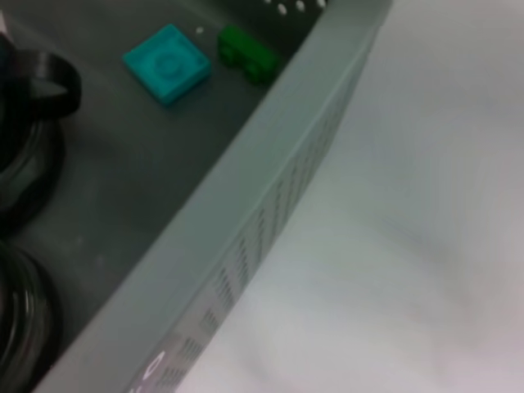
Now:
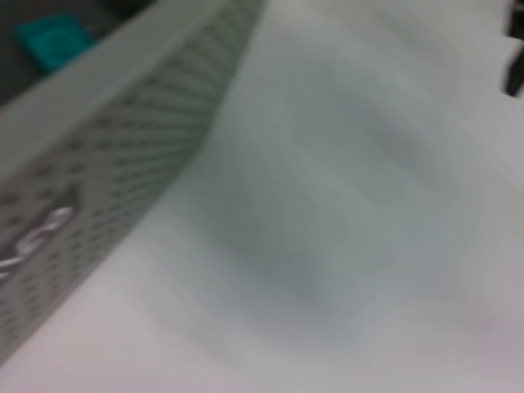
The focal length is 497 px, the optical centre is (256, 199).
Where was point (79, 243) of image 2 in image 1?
[195, 339]
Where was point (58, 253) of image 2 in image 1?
[172, 365]
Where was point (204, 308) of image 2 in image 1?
[347, 348]
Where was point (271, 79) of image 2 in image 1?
[407, 46]
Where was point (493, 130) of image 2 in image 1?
out of view
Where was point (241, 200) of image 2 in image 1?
[379, 212]
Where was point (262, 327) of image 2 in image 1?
[417, 367]
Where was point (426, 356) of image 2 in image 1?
out of view
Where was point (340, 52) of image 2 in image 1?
out of view
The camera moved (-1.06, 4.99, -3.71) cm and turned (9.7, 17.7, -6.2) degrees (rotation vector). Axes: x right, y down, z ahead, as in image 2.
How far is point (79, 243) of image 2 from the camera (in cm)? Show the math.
Same point in image 1: (195, 339)
Lens distortion: small
With the camera's turn undone = (195, 339) rotated by (-9.7, -17.7, 6.2) degrees = (-7, 438)
Parallax in y = 438 - 243 = 195 px
Pixels from centre = 438 - 199 = 239 px
Depth = (focal length * move down - pixels from centre * move ahead) / parallax = (497 * 4.99 - 239 * (-3.71)) / 195 = (2480.03 - (-886.69)) / 195 = 3366.72 / 195 = 17.3 cm
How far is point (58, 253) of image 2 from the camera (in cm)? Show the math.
Same point in image 1: (172, 365)
Lens distortion: small
With the camera's turn undone = (172, 365) rotated by (-9.7, -17.7, 6.2) degrees = (-43, 471)
Parallax in y = 471 - 253 = 218 px
Pixels from centre = 471 - 199 = 272 px
Depth = (focal length * move down - pixels from centre * move ahead) / parallax = (497 * 4.99 - 272 * (-3.71)) / 218 = (2480.03 - (-1009.12)) / 218 = 3489.15 / 218 = 16.0 cm
